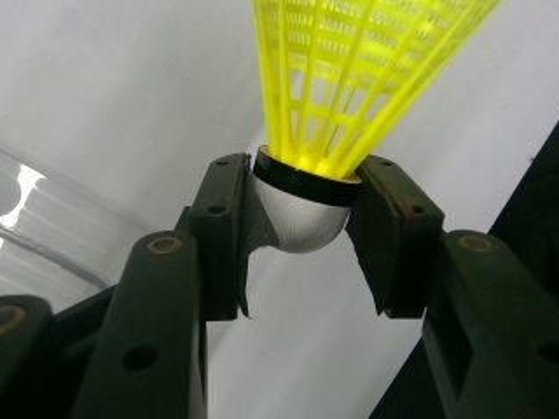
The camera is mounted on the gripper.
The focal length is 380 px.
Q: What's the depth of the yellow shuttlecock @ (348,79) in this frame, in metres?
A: 0.083
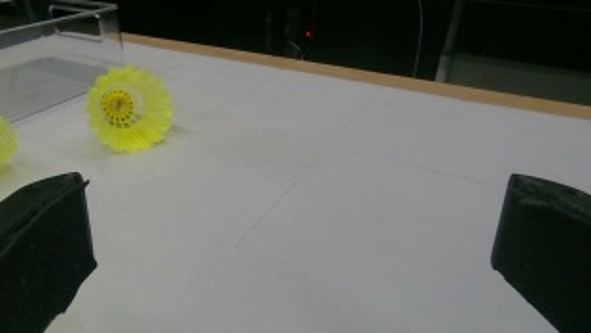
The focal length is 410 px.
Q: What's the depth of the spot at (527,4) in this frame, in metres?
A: 1.420
